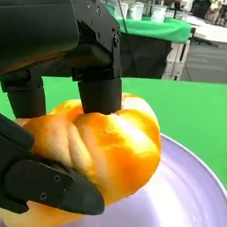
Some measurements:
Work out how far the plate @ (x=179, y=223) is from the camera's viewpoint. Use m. 0.189 m.
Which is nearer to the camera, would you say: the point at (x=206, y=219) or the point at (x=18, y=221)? The point at (x=18, y=221).
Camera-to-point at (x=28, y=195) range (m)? 0.088 m.
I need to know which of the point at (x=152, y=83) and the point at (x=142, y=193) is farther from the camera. The point at (x=152, y=83).
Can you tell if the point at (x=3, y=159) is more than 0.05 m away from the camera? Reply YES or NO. YES.
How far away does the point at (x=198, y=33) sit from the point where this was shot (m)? 1.064 m.
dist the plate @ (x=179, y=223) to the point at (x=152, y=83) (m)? 0.360 m.
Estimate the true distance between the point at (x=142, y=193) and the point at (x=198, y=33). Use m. 0.996 m.
